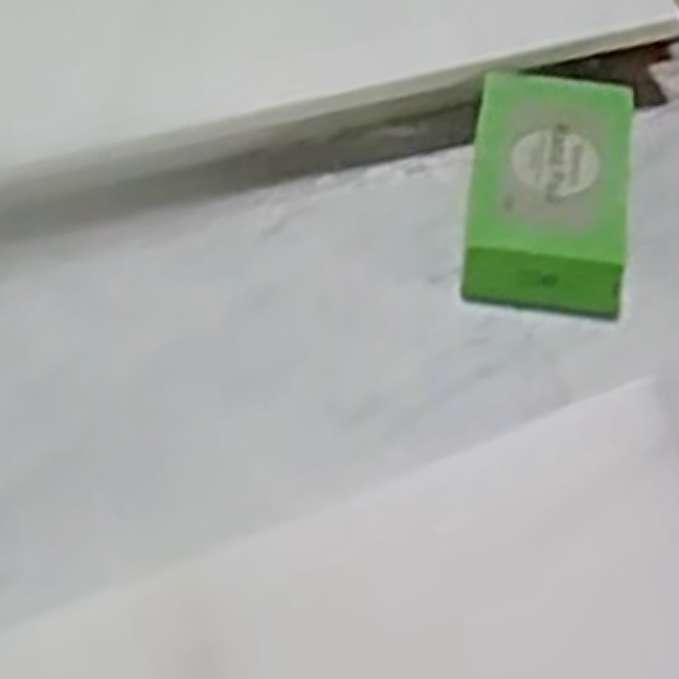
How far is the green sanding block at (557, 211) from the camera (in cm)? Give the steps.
Opposite edges: (545, 74), (545, 313)
Physical span ≈ 9.2 cm
Span in the image = 313 − 74 = 239 px
Focal length ≈ 1570 px
Depth = focal length × physical span ÷ span in the image = 1570 × 9.2 ÷ 239 = 60.4 cm
